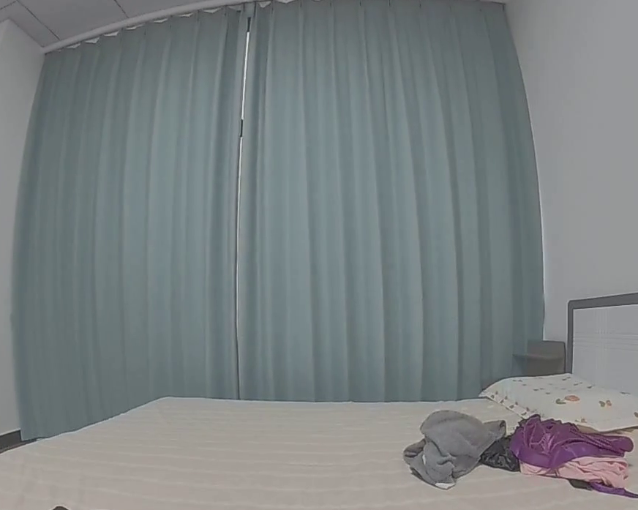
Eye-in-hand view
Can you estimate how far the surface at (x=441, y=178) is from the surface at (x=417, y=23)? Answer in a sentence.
Measured point to point, the surface at (x=417, y=23) and the surface at (x=441, y=178) are 3.6 feet apart.
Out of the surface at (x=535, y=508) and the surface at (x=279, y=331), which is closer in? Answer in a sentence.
In this photo, of the surface at (x=535, y=508) and the surface at (x=279, y=331), the one closer to the camera is the surface at (x=535, y=508).
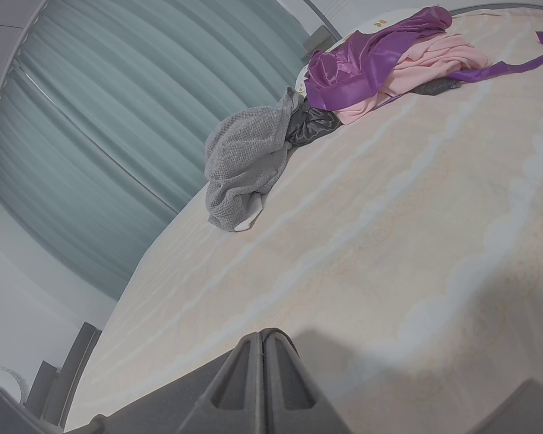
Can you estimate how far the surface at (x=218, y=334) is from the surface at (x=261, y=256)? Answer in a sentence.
Measured point to point, the surface at (x=261, y=256) and the surface at (x=218, y=334) are 0.3 feet apart.
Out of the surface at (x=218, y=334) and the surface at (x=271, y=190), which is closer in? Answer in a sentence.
In this photo, of the surface at (x=218, y=334) and the surface at (x=271, y=190), the one closer to the camera is the surface at (x=218, y=334).
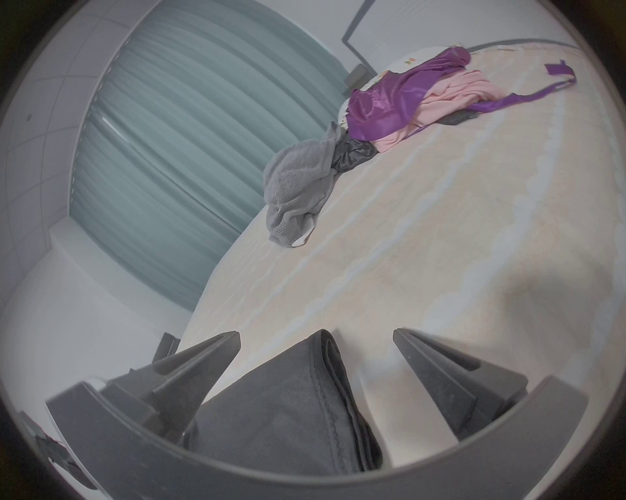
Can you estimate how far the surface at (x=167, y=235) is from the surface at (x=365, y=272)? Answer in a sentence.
Measured point to point, the surface at (x=365, y=272) and the surface at (x=167, y=235) are 6.7 feet apart.
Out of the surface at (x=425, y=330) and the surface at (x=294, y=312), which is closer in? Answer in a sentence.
In this photo, of the surface at (x=425, y=330) and the surface at (x=294, y=312), the one closer to the camera is the surface at (x=425, y=330).
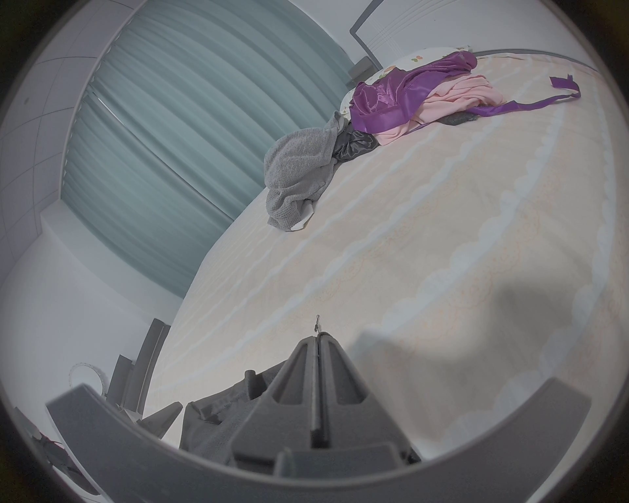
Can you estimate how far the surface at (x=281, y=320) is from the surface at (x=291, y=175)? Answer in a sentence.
Measured point to point, the surface at (x=291, y=175) and the surface at (x=281, y=320) are 0.8 feet apart.
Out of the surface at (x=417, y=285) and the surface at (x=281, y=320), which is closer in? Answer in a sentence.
In this photo, of the surface at (x=417, y=285) and the surface at (x=281, y=320), the one closer to the camera is the surface at (x=417, y=285).
